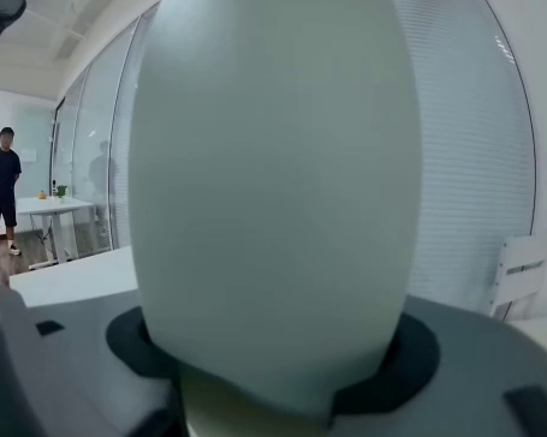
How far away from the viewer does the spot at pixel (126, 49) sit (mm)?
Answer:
Roughly 752 millimeters
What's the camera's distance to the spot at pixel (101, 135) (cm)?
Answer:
Roughly 94.3 centimeters
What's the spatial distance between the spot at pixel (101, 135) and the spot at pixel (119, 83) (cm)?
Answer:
Roughly 41.5 centimeters
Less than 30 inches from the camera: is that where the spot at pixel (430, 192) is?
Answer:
Yes
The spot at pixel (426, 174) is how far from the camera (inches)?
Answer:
Roughly 17.5 inches
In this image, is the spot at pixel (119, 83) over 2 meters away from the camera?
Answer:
No
